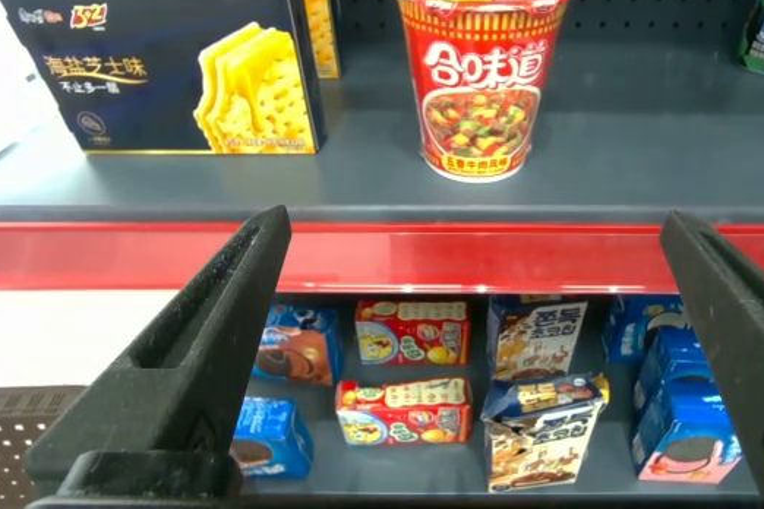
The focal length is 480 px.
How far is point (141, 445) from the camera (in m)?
0.065
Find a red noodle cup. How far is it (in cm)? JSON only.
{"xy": [482, 25], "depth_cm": 22.4}
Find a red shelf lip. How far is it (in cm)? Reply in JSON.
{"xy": [501, 258], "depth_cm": 27.0}
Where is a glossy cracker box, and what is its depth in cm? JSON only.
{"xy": [413, 332], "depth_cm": 63.3}
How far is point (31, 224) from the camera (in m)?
0.264
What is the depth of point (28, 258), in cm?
26.8
